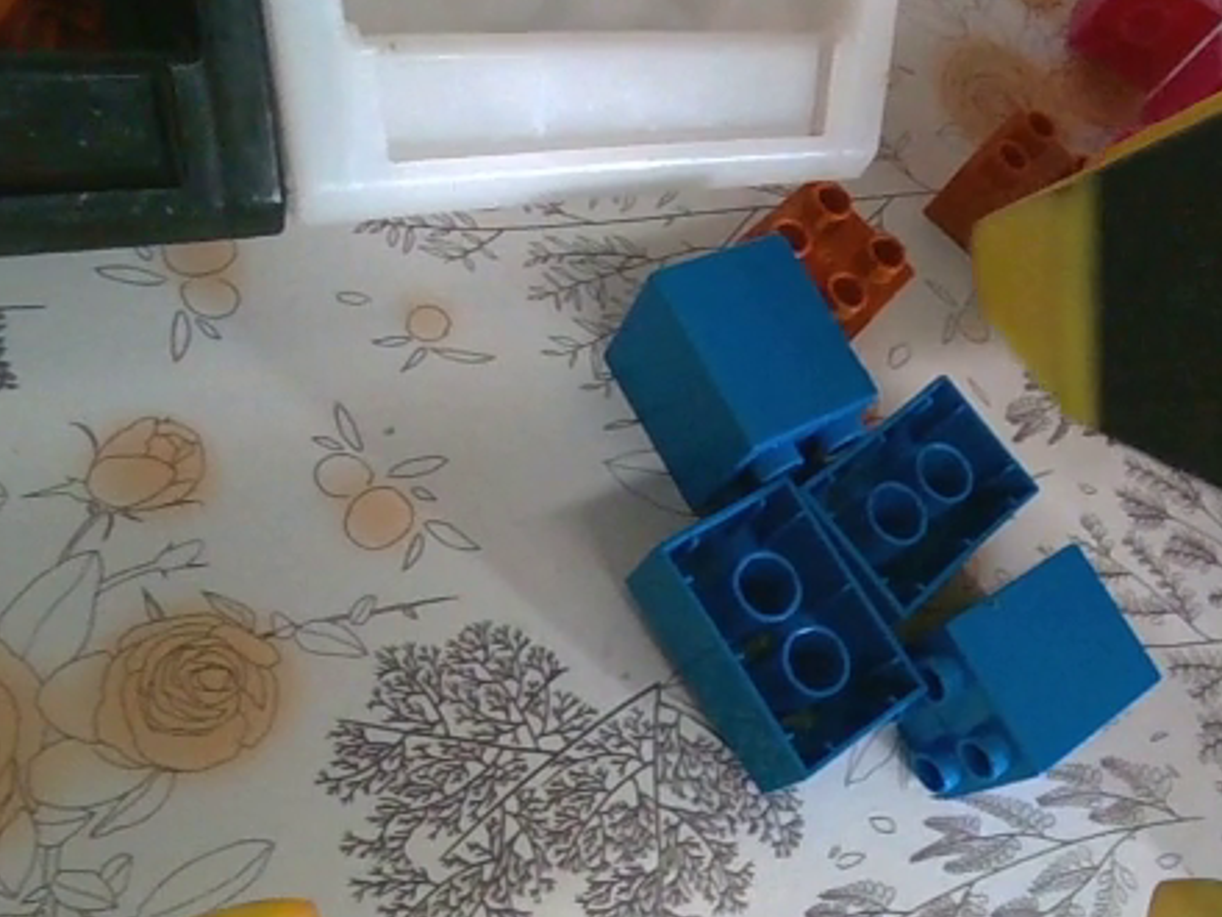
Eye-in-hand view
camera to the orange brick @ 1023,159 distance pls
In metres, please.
It's roughly 0.259 m from the lens.

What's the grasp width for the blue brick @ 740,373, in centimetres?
4.2 cm or so.

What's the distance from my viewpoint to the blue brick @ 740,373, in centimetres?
Estimated at 19.7 cm.

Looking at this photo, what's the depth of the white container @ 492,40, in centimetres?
It's about 18.4 cm away.

